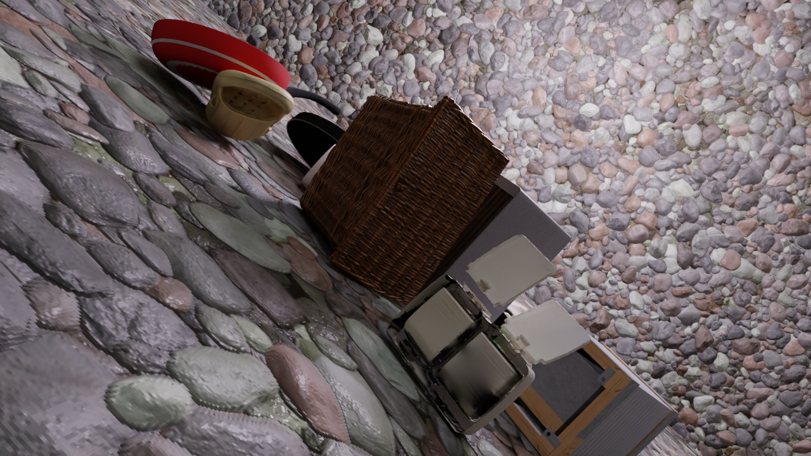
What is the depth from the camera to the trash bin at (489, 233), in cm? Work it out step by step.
Opposite edges: (502, 175), (427, 284)
Physical size across the line of sight ≈ 20.0 cm
Apparent size = sqrt((502 - 427)^2 + (284 - 175)^2) = 132 px
Focal length ≈ 580 px
Depth = focal length * physical size / apparent size = 580 * 20.0 / 132 = 87.9 cm
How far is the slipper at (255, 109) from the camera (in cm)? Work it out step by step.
Opposite edges: (213, 83), (293, 109)
Physical size across the line of sight ≈ 12.5 cm
Apparent size = sqrt((293 - 213)^2 + (109 - 83)^2) = 84 px
Depth = focal length * physical size / apparent size = 580 * 12.5 / 84 = 86.3 cm
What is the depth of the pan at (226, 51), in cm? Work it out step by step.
Opposite edges: (150, 37), (340, 109)
Physical size across the line of sight ≈ 33.1 cm
Apparent size = sqrt((340 - 150)^2 + (109 - 37)^2) = 203 px
Depth = focal length * physical size / apparent size = 580 * 33.1 / 203 = 94.6 cm
